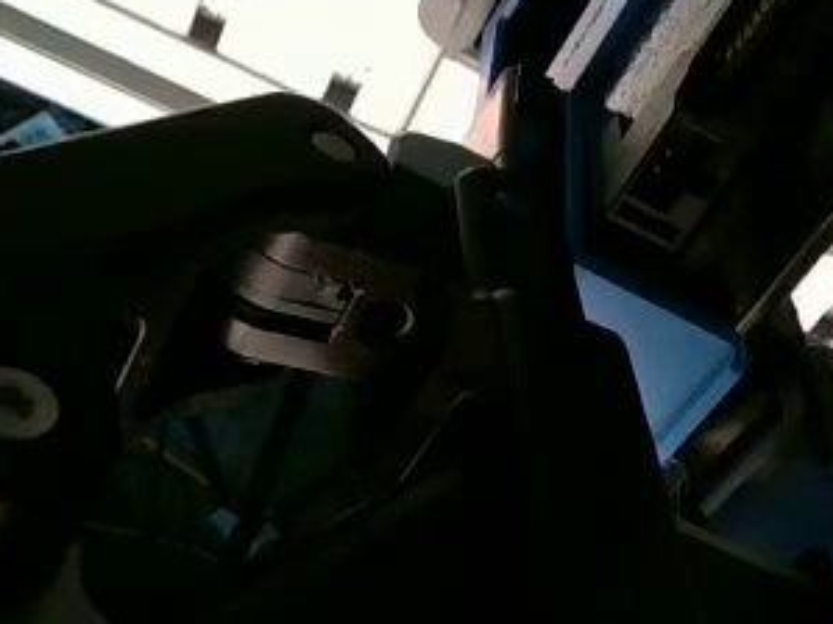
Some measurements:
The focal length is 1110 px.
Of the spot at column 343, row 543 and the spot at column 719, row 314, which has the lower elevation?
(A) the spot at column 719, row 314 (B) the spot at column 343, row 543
(A) the spot at column 719, row 314
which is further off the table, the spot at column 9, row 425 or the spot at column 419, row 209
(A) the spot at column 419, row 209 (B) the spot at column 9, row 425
(B) the spot at column 9, row 425
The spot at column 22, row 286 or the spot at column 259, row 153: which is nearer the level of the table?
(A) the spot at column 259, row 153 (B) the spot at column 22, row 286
(A) the spot at column 259, row 153
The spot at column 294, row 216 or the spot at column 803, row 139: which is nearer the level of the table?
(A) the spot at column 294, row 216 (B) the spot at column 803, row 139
(B) the spot at column 803, row 139
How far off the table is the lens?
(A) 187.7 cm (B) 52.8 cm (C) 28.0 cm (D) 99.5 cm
(C) 28.0 cm
